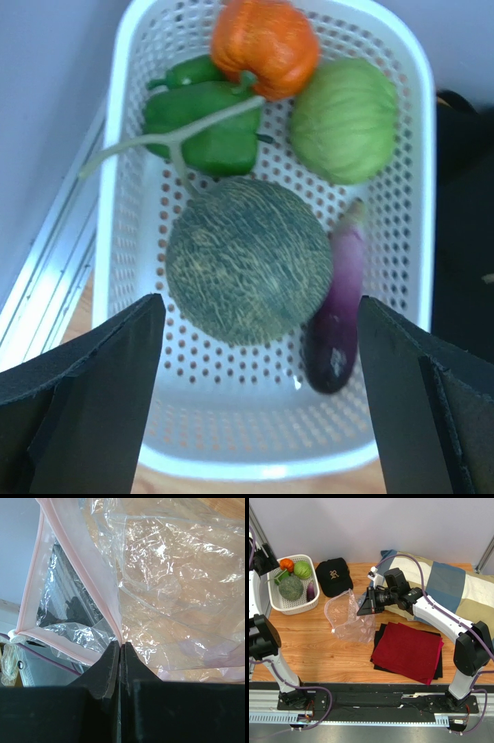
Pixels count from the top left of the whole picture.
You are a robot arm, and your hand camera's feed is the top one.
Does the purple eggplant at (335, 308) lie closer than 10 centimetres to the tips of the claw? No
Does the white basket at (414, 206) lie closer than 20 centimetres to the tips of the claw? No
